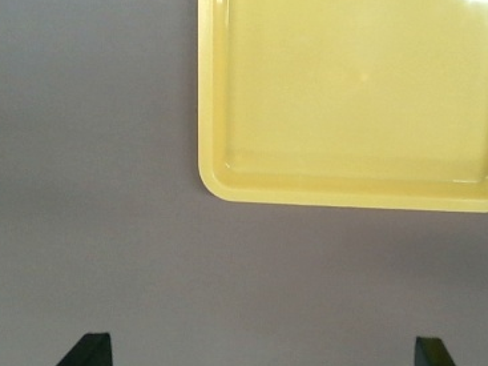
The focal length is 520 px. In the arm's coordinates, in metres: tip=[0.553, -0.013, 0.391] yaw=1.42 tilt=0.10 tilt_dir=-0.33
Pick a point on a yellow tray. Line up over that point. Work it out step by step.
Yellow tray: at (368, 64)
Going straight down, the gripper lands at: (295, 138)
Error right in the picture ≈ 0.076 m
Error up in the picture ≈ 0.076 m
Picture right, in the arm's axes = (cos(yaw), sin(yaw)) = (cos(1.42), sin(1.42)) = (0.150, 0.989)
Picture up, in the arm's axes = (-sin(yaw), cos(yaw)) = (-0.989, 0.150)
Move = error right · picture right + error up · picture up = 0.076 · (0.150, 0.989) + 0.076 · (-0.989, 0.150) = (-0.064, 0.087) m
Goal = tip + move = (0.553, -0.013) + (-0.064, 0.087) = (0.489, 0.074) m
Distance to move = √((-0.064)² + 0.087²) = 0.108 m
Lined up to begin with (within 0.02 m)? 0.108 ≥ 0.02, so no
